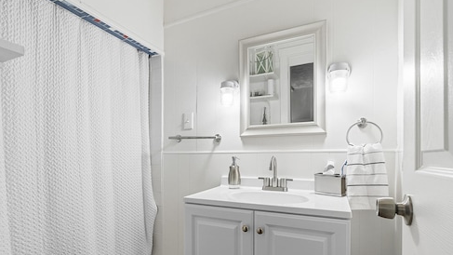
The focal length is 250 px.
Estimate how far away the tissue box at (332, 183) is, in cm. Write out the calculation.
Endpoints: (314, 184), (346, 184)
True span ≈ 17.3 cm
Apparent span = 346 − 314 = 32 px
Depth = focal length × true span ÷ apparent span = 250 × 17.3 ÷ 32 = 135.2 cm
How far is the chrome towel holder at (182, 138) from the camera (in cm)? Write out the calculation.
Endpoints: (168, 138), (221, 138)
True span ≈ 39.8 cm
Apparent span = 221 − 168 = 53 px
Depth = focal length × true span ÷ apparent span = 250 × 39.8 ÷ 53 = 187.7 cm
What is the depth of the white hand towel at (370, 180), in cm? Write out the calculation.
Endpoints: (367, 143), (371, 209)
True span ≈ 32.5 cm
Apparent span = √((371 − 367)² + (209 − 143)²) = 66 px
Depth = focal length × true span ÷ apparent span = 250 × 32.5 ÷ 66 = 123.1 cm
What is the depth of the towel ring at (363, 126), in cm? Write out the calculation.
Endpoints: (345, 135), (383, 135)
True span ≈ 21.1 cm
Apparent span = 383 − 345 = 38 px
Depth = focal length × true span ÷ apparent span = 250 × 21.1 ÷ 38 = 138.8 cm
